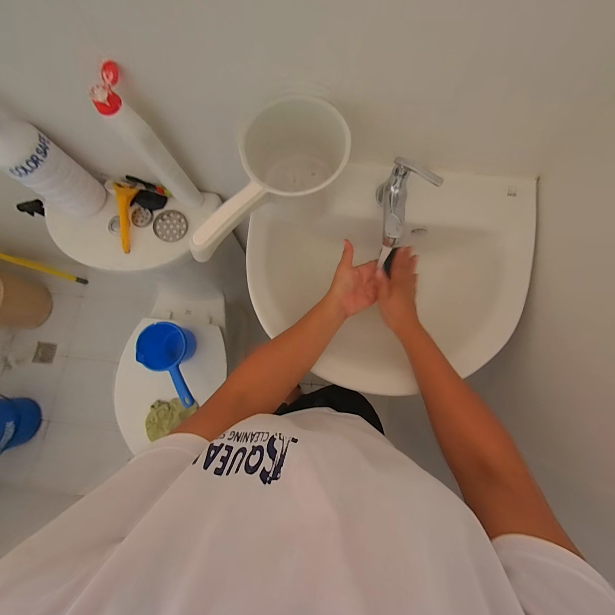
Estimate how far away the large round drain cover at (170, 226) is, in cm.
61.2
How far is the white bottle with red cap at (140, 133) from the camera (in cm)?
49.1
